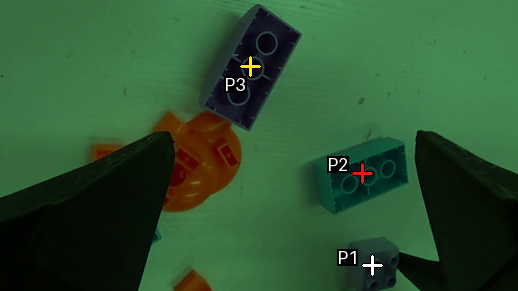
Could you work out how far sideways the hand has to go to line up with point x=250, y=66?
Around 2.6 cm to the left.

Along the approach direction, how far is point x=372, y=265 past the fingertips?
Looks like 0.5 cm.

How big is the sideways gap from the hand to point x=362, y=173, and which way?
4.3 cm to the right.

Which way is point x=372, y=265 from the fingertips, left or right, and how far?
For point x=372, y=265: 5.2 cm to the right.

